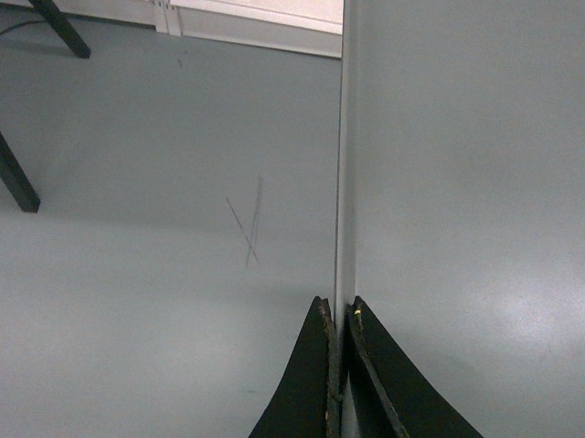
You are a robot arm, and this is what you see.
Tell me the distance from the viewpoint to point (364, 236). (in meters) 0.126
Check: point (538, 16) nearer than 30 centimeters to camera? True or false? True
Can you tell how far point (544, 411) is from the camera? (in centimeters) 10.1
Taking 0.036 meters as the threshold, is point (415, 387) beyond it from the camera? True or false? True
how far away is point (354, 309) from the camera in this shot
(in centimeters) 8.8
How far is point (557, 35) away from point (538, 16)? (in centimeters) 1.1
